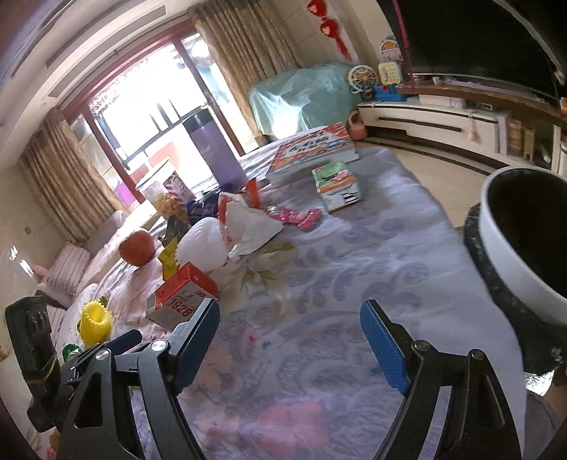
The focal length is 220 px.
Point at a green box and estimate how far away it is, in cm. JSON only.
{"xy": [337, 186], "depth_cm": 24.2}
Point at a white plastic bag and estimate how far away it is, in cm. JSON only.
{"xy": [229, 230], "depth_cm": 23.8}
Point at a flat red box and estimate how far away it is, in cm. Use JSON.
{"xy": [315, 147], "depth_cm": 37.8}
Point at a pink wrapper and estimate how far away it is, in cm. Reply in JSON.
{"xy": [298, 216], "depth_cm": 27.7}
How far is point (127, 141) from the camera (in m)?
2.505
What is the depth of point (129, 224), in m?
1.531
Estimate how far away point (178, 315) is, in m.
0.218
